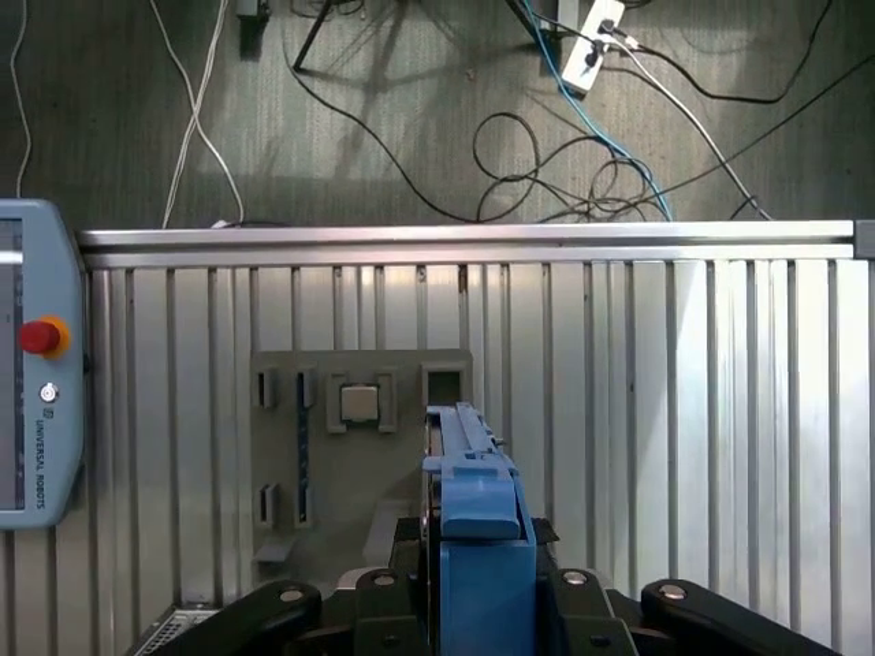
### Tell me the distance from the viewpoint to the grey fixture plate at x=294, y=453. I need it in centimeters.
Depth: 50.8 cm.

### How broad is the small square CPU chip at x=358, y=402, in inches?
roughly 1.3 in

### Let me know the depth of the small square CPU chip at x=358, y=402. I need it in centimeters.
Roughly 49.7 cm from the viewpoint.

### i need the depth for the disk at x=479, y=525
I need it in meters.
Close to 0.119 m.

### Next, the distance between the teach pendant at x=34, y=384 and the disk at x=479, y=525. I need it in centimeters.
I get 51.5 cm.

